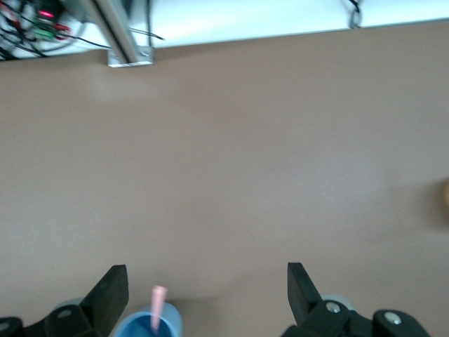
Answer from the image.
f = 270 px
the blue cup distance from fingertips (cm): 29.2
